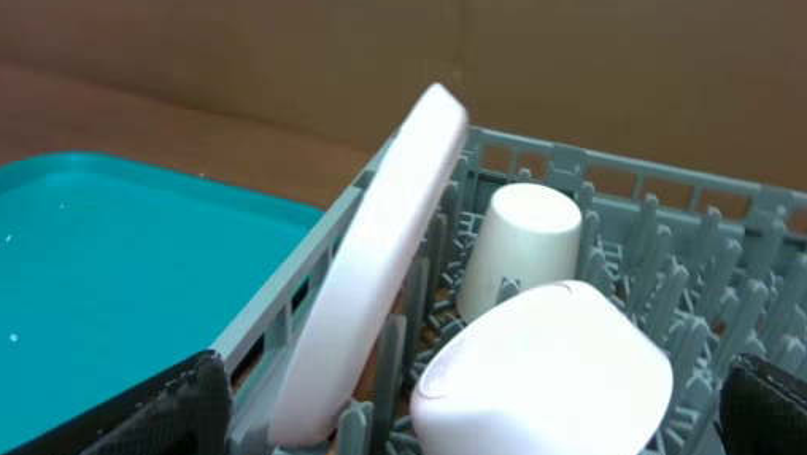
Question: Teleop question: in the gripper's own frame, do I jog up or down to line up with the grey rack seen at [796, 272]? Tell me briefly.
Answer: Move down.

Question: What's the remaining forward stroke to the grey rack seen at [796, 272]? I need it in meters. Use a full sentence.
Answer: Along the gripper's pointing direction, the grey rack seen at [796, 272] lies ahead of the fingertips by 0.245 meters.

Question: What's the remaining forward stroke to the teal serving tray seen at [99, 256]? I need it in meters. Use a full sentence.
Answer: Along the gripper's pointing direction, the teal serving tray seen at [99, 256] lies ahead of the fingertips by 0.255 meters.

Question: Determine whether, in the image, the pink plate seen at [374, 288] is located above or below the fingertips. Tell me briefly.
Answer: The pink plate seen at [374, 288] appears above the fingertips in the image.

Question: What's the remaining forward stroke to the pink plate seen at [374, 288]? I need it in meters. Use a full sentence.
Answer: Along the gripper's pointing direction, the pink plate seen at [374, 288] lies ahead of the fingertips by 0.072 meters.

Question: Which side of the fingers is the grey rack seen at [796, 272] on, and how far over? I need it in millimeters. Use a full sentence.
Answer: I need to move sideways to line up with the grey rack seen at [796, 272], and the move is 234 millimeters to the right.

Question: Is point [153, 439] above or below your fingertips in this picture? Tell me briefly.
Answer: In the picture, point [153, 439] is below the fingertips.

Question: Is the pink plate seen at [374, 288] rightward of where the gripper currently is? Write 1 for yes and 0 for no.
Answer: 0

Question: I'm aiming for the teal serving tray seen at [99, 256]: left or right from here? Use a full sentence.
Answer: The teal serving tray seen at [99, 256] lies to the gripper's left.

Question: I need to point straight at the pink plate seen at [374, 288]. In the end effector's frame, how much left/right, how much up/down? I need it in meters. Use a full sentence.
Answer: It's 0.034 meters to the left and 0.031 meters down in the gripper's frame.

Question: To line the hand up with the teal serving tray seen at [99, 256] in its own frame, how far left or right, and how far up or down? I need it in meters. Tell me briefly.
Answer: Shift 0.284 meters to the left and 0.134 meters down.

